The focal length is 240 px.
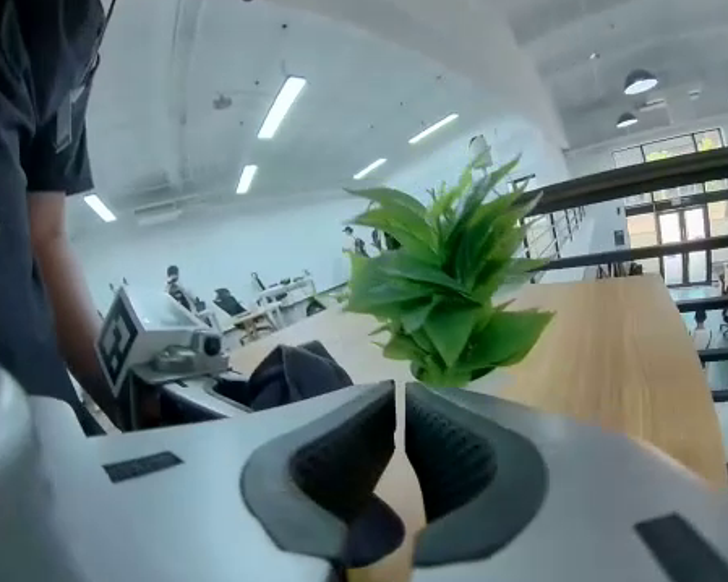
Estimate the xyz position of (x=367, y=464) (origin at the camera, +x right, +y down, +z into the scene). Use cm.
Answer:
(0.0, 6.8, 8.7)

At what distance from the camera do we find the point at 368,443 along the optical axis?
87 mm

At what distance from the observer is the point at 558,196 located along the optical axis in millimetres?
513

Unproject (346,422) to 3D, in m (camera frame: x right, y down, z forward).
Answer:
(-0.006, 0.043, 0.077)

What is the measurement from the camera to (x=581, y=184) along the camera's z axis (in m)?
0.456

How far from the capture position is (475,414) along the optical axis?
7.1cm

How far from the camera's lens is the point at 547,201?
54.4 cm

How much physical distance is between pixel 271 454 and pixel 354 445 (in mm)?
31

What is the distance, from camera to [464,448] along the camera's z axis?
67 millimetres

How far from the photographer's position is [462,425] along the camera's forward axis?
0.068 metres

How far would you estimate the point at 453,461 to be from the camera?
0.239 feet

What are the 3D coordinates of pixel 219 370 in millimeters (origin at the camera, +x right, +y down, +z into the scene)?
(-138, 77, 219)

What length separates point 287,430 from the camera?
7.0 cm

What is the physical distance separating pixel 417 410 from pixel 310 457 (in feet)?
0.159
